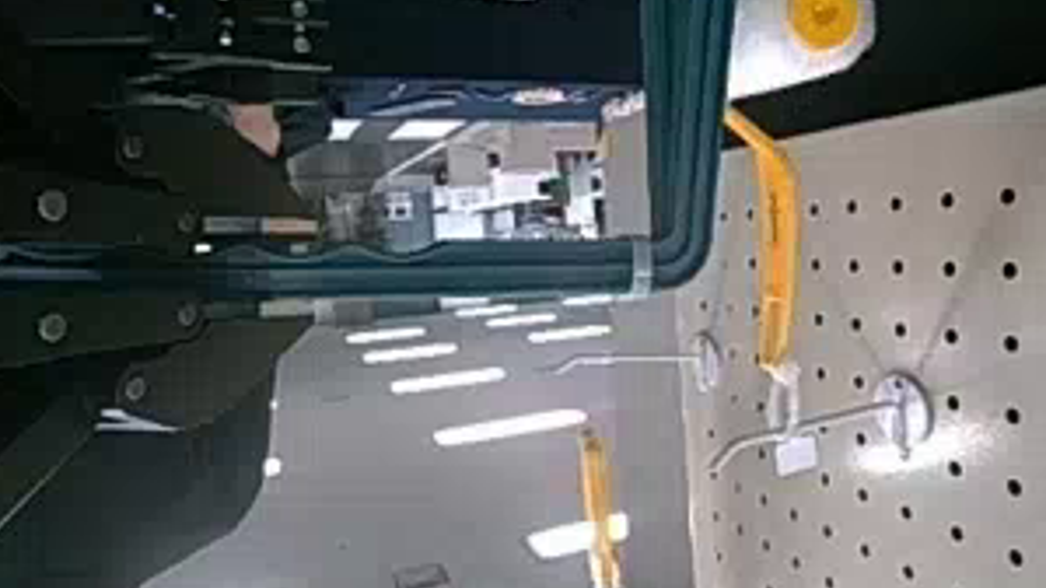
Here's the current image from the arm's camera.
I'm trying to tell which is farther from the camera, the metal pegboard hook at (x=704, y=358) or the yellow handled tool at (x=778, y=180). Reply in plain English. The metal pegboard hook lies farther out.
